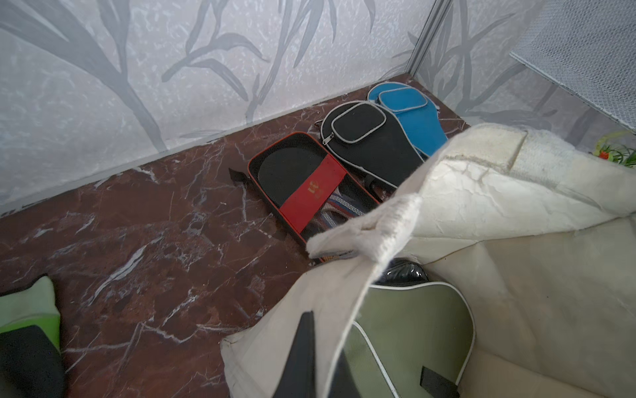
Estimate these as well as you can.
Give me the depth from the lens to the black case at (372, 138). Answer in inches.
roughly 20.7in

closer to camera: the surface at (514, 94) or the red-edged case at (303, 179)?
the red-edged case at (303, 179)

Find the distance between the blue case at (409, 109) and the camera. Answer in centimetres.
roughly 59.9cm

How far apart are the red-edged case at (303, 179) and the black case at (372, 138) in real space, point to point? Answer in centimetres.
roughly 20.2cm

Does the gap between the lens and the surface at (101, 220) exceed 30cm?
yes

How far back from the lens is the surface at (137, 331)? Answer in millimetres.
roughly 317mm

